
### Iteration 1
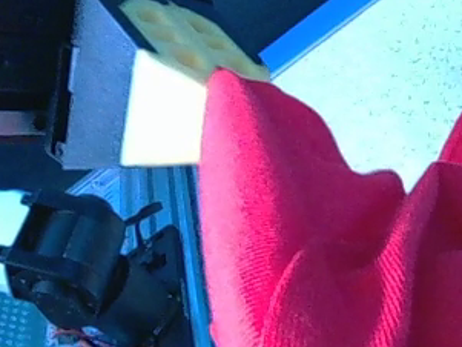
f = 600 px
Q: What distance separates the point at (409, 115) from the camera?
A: 19.5 inches
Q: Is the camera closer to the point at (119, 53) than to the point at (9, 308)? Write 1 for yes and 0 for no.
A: 1
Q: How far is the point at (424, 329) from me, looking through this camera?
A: 3.3 inches
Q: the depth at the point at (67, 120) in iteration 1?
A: 8.3 inches
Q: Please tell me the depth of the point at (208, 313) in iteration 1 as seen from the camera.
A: 20.5 inches

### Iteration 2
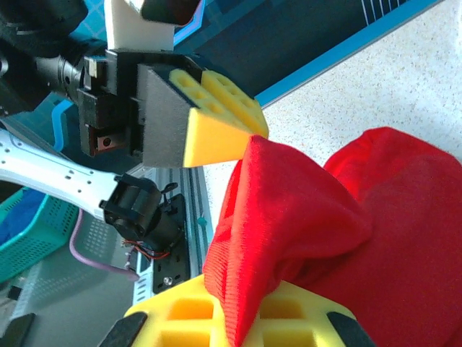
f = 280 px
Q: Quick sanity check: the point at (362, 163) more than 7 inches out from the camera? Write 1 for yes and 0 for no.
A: 1
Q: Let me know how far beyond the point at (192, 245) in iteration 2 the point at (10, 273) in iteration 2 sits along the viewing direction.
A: 8.5 inches
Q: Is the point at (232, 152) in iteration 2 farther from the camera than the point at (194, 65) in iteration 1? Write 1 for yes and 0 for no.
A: 0
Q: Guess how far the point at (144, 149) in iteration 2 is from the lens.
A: 6.5 inches
